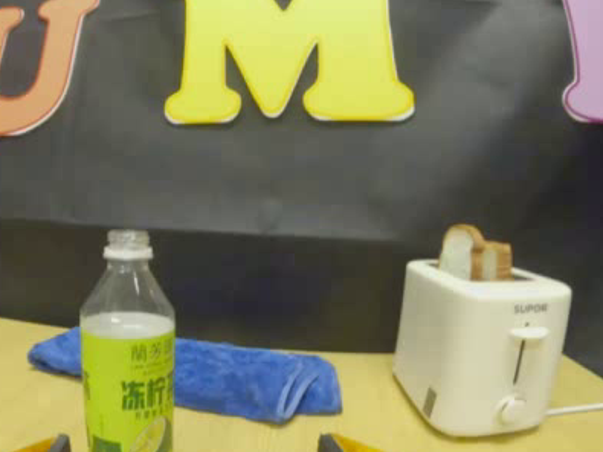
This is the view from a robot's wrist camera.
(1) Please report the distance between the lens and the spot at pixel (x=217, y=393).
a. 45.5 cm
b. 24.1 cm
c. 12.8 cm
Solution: a. 45.5 cm
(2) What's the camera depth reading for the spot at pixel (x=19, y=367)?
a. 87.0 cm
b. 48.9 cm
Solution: b. 48.9 cm
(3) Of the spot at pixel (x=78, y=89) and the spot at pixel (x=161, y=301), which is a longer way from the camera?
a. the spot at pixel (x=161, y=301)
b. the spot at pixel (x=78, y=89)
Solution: b. the spot at pixel (x=78, y=89)
